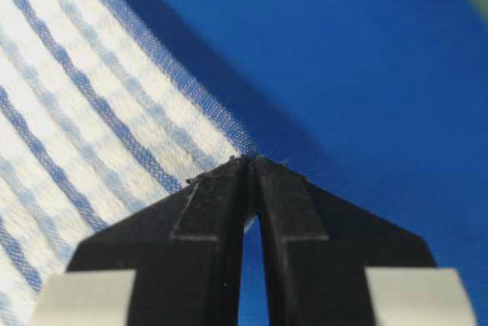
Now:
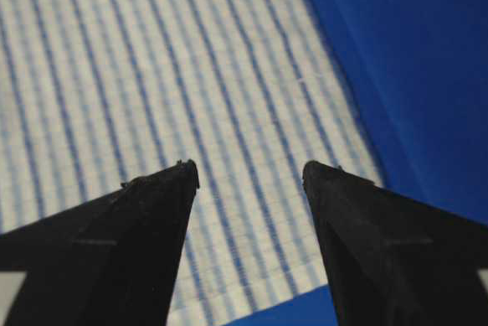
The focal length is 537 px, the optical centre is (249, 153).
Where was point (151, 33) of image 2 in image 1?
out of view
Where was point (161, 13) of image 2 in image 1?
out of view
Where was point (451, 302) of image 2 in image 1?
on the gripper
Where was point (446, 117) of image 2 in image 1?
[220, 10]
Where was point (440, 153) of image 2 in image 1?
[220, 74]
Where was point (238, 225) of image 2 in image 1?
out of view
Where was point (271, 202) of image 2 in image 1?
out of view
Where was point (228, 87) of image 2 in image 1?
out of view
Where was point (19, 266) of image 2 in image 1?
on the gripper
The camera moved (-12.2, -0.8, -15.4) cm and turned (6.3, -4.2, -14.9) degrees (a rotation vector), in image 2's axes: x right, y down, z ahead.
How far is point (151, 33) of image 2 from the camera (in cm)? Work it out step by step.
Same point in image 1: out of view, so can't triangulate
Depth ≈ 39.3 cm
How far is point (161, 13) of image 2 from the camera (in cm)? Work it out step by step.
Same point in image 1: out of view, so can't triangulate
Depth ≈ 39.8 cm
